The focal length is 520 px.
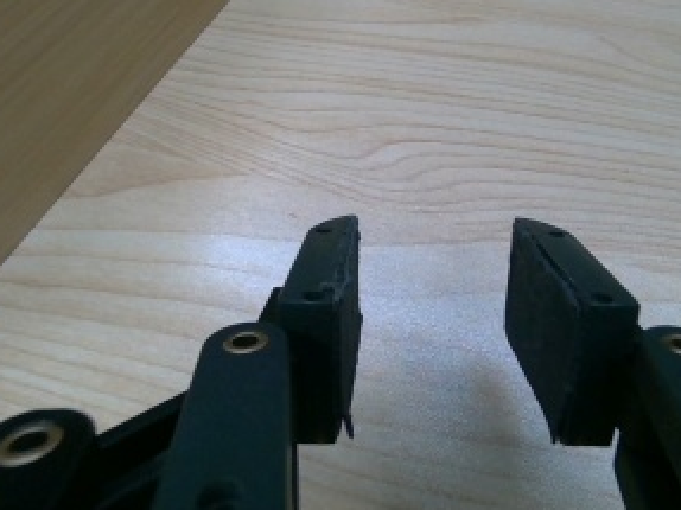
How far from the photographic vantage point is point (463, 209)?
0.487 ft

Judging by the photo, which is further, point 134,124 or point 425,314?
point 134,124

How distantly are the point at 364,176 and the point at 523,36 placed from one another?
88mm

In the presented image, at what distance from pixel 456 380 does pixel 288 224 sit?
0.215 feet

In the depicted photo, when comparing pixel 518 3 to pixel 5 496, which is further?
pixel 518 3

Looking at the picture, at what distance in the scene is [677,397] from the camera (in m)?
0.06

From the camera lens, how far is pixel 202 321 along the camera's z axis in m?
0.14

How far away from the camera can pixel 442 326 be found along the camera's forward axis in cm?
13.1

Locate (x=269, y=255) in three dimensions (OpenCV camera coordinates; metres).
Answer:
(-0.020, 0.000, 0.148)

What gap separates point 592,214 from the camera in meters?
0.14

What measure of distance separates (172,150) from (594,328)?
0.475 feet

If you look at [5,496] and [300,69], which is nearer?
[5,496]

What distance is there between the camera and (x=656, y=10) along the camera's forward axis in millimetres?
185

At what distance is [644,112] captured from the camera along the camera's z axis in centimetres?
16.0

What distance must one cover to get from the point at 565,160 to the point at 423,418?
0.09m

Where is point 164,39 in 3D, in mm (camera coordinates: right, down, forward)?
(-63, -78, 190)

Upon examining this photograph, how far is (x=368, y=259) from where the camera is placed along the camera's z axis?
144 millimetres
